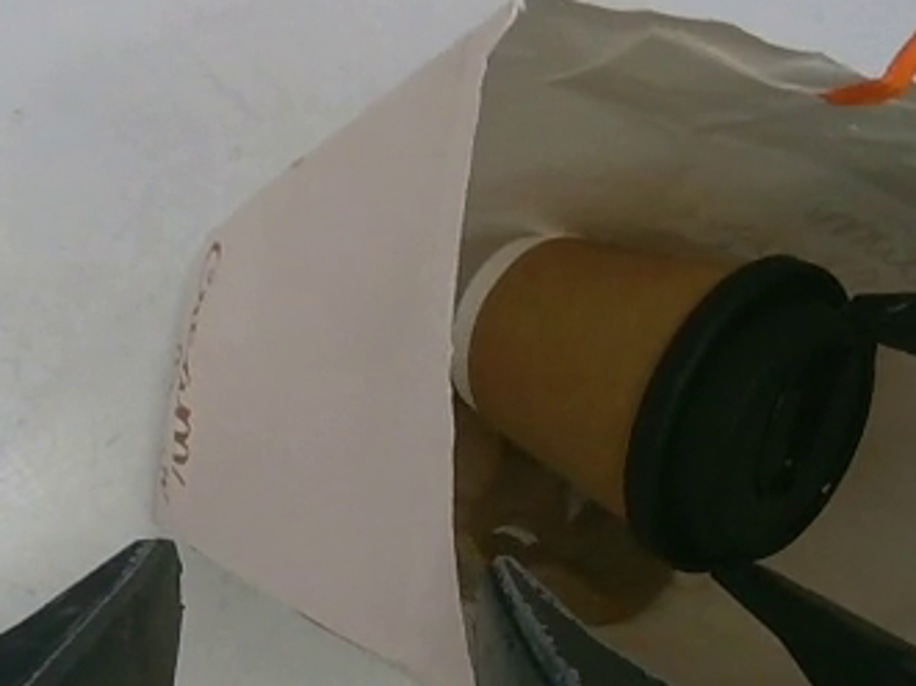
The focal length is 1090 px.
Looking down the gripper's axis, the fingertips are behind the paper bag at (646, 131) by 14.6cm.
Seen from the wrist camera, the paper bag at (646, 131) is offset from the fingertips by 7.2cm to the right.
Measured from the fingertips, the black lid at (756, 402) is 15.8cm away.
